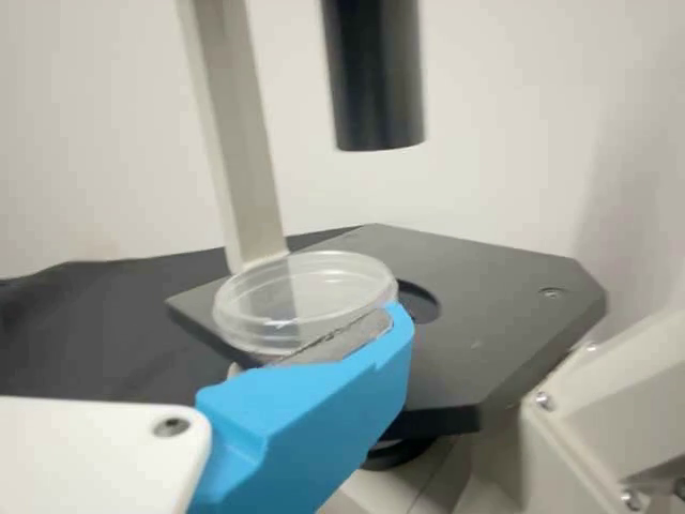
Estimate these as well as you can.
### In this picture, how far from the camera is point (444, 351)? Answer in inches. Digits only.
7.1

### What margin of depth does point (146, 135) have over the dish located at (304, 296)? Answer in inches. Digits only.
25.2

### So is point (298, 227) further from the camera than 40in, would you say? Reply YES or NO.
NO

